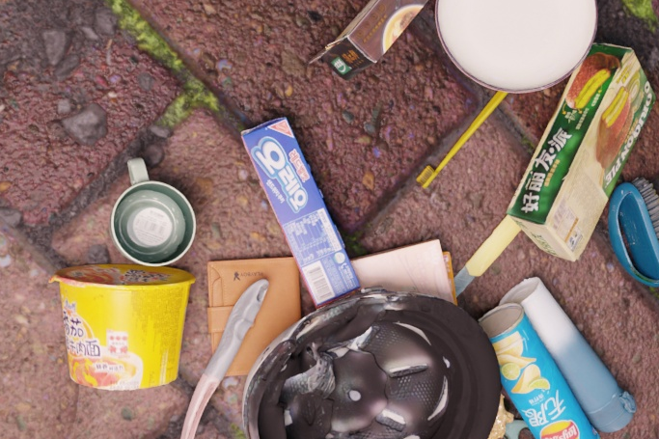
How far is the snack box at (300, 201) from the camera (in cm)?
97.6
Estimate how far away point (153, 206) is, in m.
0.879
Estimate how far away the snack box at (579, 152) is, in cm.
107.3
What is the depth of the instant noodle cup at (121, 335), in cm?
91.1
